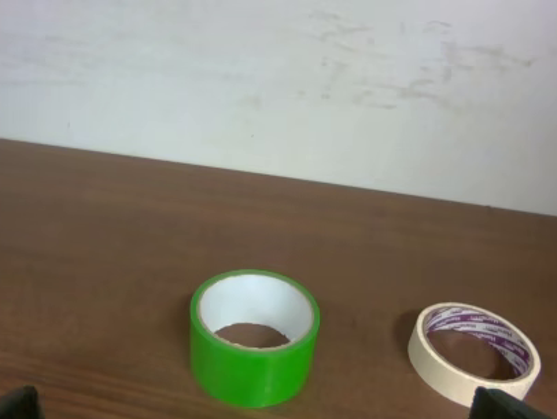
To place a cup beside the green tape roll seen at (254, 377) on the side away from the white tape roll seen at (454, 316), should it go right or left of the green tape roll seen at (254, 377) in the image?
Answer:
Left
Suppose the white tape roll seen at (454, 316) and the green tape roll seen at (254, 377) swapped spots. In the image, which side of the white tape roll seen at (454, 316) would the green tape roll seen at (254, 377) then be on: right or left?
Answer:
Right
